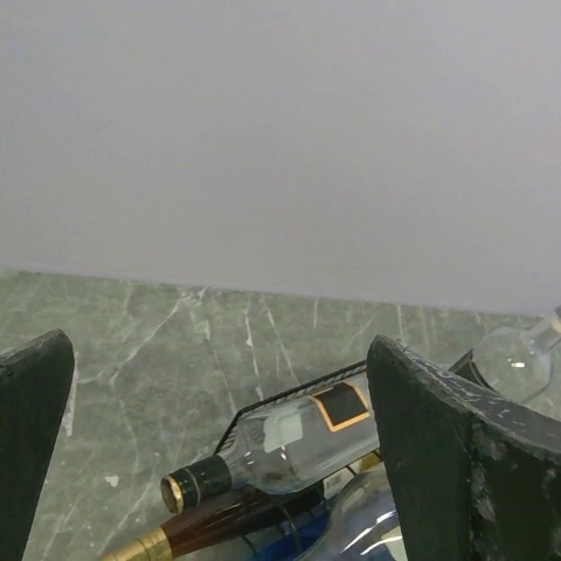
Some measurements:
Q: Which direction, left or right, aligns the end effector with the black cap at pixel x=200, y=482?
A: Should be left.
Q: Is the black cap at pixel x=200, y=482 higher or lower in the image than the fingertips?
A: The black cap at pixel x=200, y=482 is lower in the image.
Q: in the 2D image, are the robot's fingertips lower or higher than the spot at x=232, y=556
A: The robot's fingertips are higher in the 2D image.
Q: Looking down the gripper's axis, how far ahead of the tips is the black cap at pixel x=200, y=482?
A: About 1.5 in along the axis.
